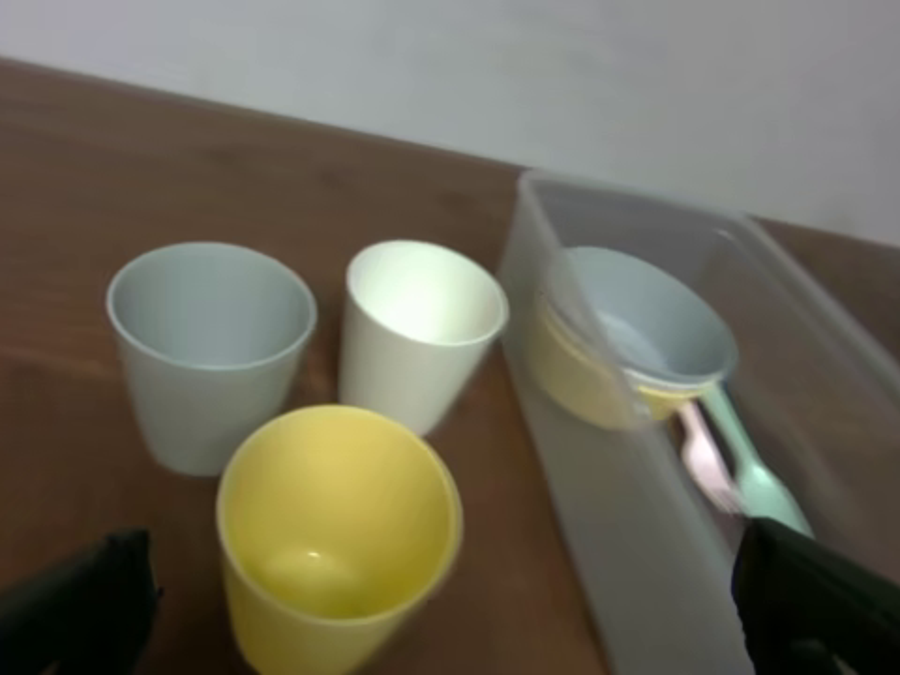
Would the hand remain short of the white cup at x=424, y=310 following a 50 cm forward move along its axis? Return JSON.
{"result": false}

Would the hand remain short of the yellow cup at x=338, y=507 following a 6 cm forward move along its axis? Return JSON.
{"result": true}

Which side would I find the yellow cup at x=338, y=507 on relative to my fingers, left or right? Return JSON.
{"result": "left"}

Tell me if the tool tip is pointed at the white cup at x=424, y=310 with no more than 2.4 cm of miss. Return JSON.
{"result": false}

